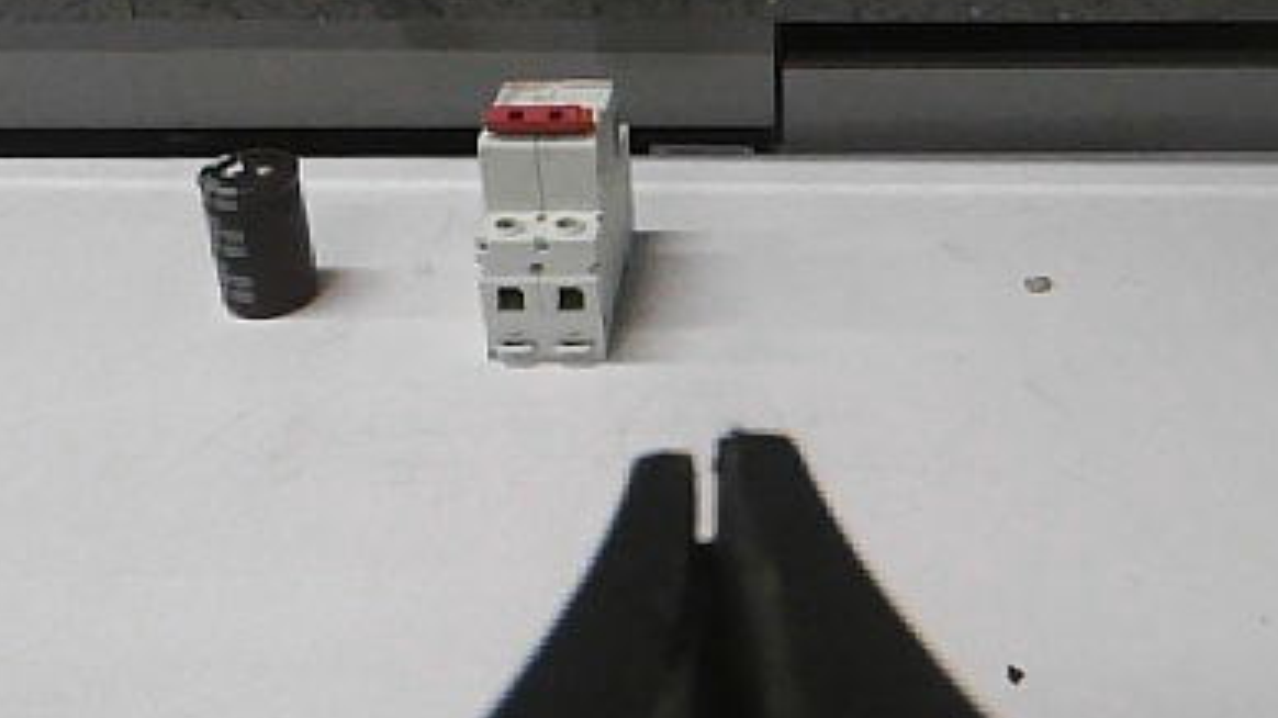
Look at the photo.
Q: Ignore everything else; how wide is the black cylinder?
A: It measures about 3.0 centimeters.
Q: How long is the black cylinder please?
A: I'd say 5.3 centimeters.
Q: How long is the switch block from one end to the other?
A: Approximately 8.4 centimeters.
